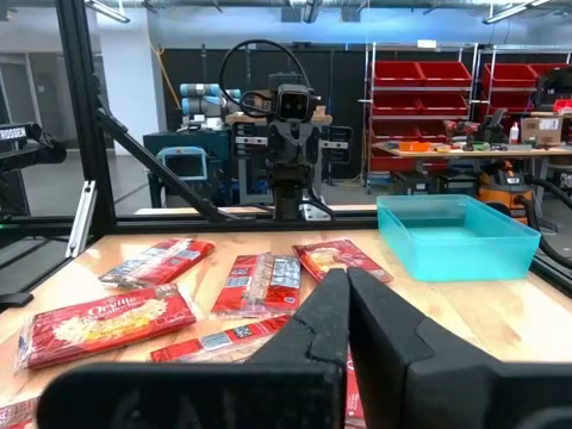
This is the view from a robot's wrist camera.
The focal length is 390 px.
Do you need to move left to be aligned with the popcorn bag @ x=78, y=331? Yes or no? Answer: Yes
Where along the depth axis is the popcorn bag @ x=78, y=331, counting from the camera? Answer: Approximately 408 millimeters
